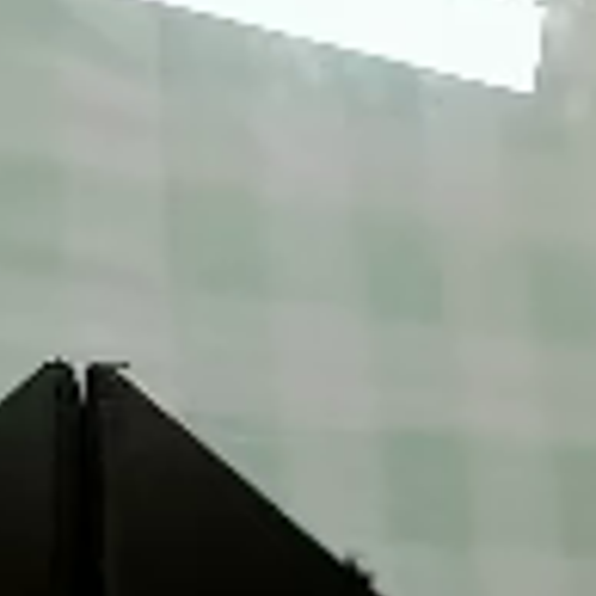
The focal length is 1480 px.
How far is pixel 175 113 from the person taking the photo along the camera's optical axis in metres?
0.515

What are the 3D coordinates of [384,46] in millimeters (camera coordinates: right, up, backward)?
(34, 99, -583)

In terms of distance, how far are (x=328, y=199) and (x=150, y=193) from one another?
75 millimetres

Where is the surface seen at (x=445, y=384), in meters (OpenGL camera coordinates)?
(0.053, -0.031, -0.549)

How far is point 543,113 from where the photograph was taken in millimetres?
623

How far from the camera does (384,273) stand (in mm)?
548

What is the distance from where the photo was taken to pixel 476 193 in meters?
0.587

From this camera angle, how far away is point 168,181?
50.5 cm

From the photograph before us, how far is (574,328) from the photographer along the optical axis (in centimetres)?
59.4

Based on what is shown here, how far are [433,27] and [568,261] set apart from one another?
107 mm

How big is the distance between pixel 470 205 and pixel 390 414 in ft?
0.325

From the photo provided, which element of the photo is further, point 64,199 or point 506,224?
point 506,224

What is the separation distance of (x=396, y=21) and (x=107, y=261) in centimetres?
17.9

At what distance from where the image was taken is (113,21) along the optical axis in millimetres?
512

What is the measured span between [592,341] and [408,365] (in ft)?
0.308

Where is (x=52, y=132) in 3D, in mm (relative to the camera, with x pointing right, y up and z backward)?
(-81, 55, -484)

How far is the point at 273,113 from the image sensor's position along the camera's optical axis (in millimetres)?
541

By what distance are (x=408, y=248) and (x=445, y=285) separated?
0.78 inches

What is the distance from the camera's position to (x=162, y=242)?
497mm

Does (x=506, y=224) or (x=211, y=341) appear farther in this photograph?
(x=506, y=224)
